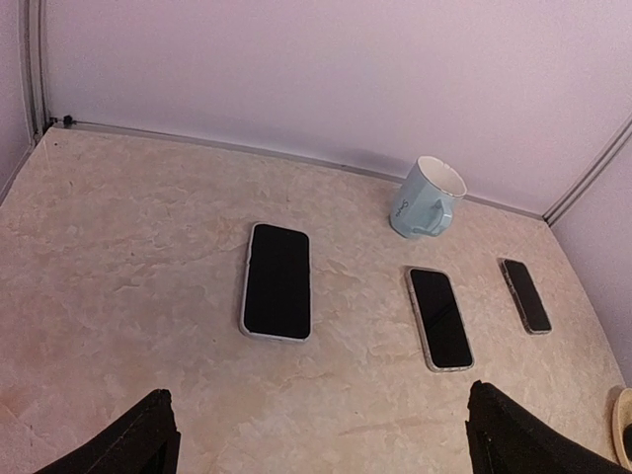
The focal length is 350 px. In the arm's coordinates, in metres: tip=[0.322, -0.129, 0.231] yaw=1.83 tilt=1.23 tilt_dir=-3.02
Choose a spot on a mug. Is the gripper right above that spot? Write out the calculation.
Mug: pixel (429, 195)
Where the gripper would land: (227, 466)
Error right in the picture ≈ 0.206 m
Error up in the picture ≈ 0.318 m
Picture right, in the arm's axes = (cos(yaw), sin(yaw)) = (cos(1.83), sin(1.83)) = (-0.256, 0.967)
Picture up, in the arm's axes = (-sin(yaw), cos(yaw)) = (-0.967, -0.256)
Move = error right × picture right + error up × picture up = 0.206 × (-0.256, 0.967) + 0.318 × (-0.967, -0.256) = (-0.360, 0.118) m
Target = tip + move = (0.322, -0.129) + (-0.360, 0.118) = (-0.038, -0.011) m
Length of the move = √((-0.360)² + 0.118²) = 0.379 m
Lined up (within 0.02 m)? 0.379 ≥ 0.02, so no
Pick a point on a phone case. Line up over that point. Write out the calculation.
Phone case: pixel (433, 367)
Where the gripper would land: (227, 466)
Error right in the picture ≈ 0.227 m
Error up in the picture ≈ 0.118 m
Picture right, in the arm's axes = (cos(yaw), sin(yaw)) = (cos(1.83), sin(1.83)) = (-0.256, 0.967)
Picture up, in the arm's axes = (-sin(yaw), cos(yaw)) = (-0.967, -0.256)
Move = error right × picture right + error up × picture up = 0.227 × (-0.256, 0.967) + 0.118 × (-0.967, -0.256) = (-0.172, 0.189) m
Target = tip + move = (0.322, -0.129) + (-0.172, 0.189) = (0.150, 0.060) m
Length of the move = √((-0.172)² + 0.189²) = 0.256 m
Lined up to begin with (within 0.02 m)? 0.256 ≥ 0.02, so no
